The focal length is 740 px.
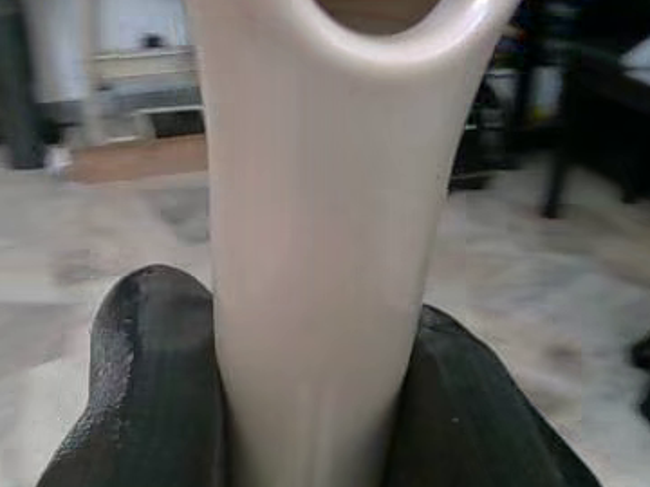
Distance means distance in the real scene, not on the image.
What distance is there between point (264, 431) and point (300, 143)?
32 mm

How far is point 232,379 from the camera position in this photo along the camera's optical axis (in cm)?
7.5

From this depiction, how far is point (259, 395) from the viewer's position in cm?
7.4

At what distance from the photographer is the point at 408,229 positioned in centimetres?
6.6

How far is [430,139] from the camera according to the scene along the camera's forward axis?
6.3 centimetres

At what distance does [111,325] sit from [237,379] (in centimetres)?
2.4

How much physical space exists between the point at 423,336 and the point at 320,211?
0.020 meters

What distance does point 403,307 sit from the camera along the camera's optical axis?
0.070 m

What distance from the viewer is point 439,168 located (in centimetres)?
6.6

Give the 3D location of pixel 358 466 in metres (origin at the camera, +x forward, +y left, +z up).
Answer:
(0.080, -0.004, -0.024)

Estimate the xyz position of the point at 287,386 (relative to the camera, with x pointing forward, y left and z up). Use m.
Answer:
(0.073, 0.004, -0.014)

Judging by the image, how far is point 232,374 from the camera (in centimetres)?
7.4

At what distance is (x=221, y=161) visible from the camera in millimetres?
66

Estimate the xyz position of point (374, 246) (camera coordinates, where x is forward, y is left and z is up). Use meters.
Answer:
(0.065, -0.004, 0.000)

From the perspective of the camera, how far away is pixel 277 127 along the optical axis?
61 millimetres
